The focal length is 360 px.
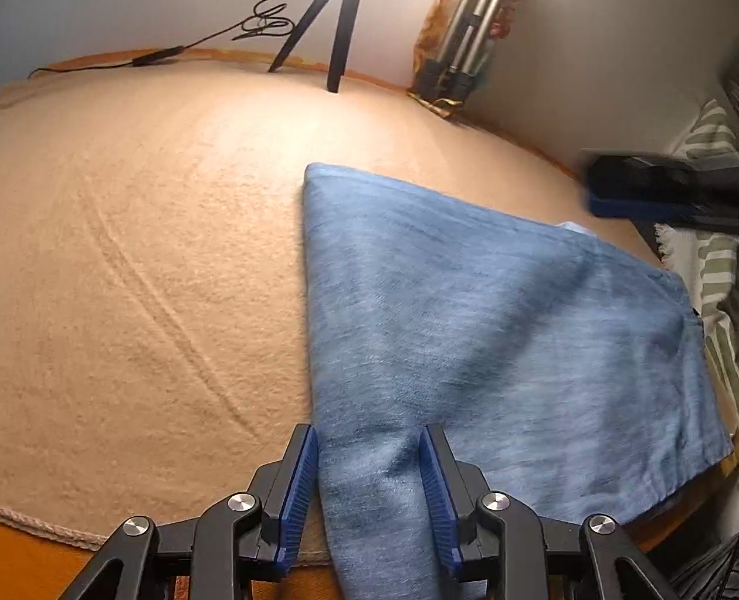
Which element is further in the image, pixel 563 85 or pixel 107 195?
pixel 563 85

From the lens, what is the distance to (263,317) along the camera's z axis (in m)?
0.144

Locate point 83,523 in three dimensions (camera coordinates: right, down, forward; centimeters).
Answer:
(-9.0, 6.5, 6.8)

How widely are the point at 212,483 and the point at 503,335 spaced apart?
140 millimetres

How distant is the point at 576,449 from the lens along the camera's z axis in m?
0.140

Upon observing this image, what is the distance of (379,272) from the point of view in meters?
0.159

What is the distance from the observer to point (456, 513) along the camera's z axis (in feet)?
0.234

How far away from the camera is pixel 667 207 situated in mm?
119

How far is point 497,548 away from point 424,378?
0.247ft

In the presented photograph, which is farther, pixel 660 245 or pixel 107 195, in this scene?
pixel 660 245

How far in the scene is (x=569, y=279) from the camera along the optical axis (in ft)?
0.720

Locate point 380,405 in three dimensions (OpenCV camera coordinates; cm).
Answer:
(0.4, 3.5, 11.8)

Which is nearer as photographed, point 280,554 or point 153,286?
point 280,554

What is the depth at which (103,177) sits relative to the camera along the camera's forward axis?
164mm

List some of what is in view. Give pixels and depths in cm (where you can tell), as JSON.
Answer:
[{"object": "peach blanket", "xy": [153, 315], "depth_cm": 12.5}, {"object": "bed", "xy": [82, 233], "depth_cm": 13.6}, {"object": "black tripod", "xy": [347, 24]}, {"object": "cable", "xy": [165, 55]}]

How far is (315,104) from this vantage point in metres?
0.323

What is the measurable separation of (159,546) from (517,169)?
49.6 centimetres

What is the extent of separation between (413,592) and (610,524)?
0.211 ft
